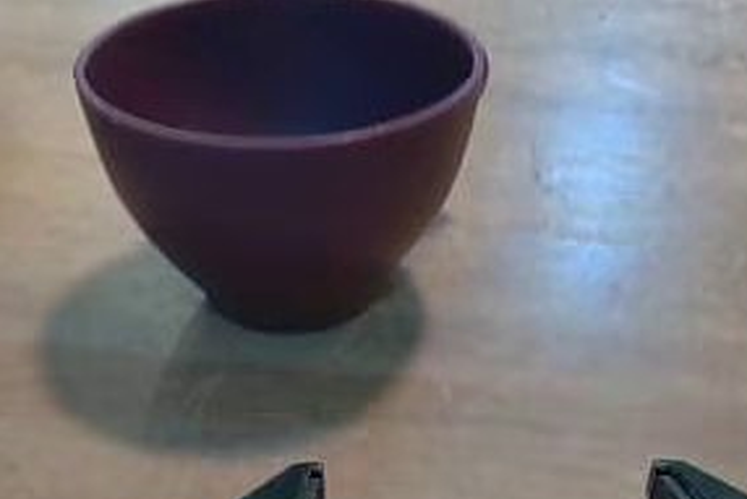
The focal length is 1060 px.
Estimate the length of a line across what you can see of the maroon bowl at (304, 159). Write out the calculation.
Actual size ≈ 8.4 cm
Endpoints: (103, 159), (460, 159)
Size in the image = 460 - 103 = 357 px
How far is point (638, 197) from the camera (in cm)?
34.5
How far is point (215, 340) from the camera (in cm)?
28.1
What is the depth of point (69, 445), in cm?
24.8
